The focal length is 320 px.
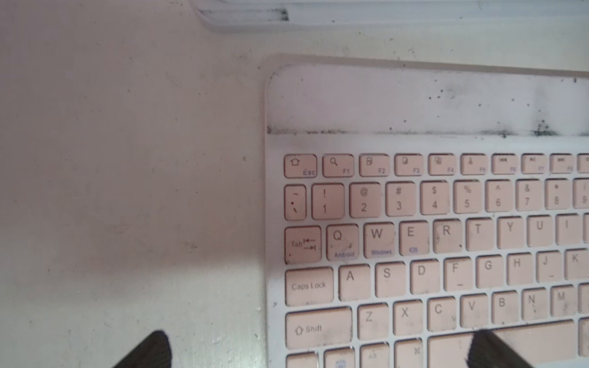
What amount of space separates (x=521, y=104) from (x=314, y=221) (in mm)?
118

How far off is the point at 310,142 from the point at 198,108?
4.9cm

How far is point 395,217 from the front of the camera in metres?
0.15

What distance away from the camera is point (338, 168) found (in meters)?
0.14

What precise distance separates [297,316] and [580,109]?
17.5 cm

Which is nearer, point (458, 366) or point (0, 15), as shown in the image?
point (0, 15)

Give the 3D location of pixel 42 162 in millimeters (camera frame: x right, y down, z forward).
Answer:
(-97, -8, 133)

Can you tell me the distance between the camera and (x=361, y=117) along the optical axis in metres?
0.14

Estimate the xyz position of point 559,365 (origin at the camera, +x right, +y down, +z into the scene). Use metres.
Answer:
(0.140, 0.089, 0.161)

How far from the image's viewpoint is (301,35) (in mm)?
140

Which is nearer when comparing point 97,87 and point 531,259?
point 97,87

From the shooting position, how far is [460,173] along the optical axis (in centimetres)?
15.1

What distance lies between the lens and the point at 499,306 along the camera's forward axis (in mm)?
155

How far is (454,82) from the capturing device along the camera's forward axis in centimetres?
14.7

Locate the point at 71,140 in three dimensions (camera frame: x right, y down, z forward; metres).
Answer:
(-0.087, -0.017, 0.133)

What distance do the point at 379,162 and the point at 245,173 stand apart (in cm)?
6.1

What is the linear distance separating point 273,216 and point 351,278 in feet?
0.15

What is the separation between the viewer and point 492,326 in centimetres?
15.7

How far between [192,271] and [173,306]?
0.049 ft

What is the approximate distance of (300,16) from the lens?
0.442ft
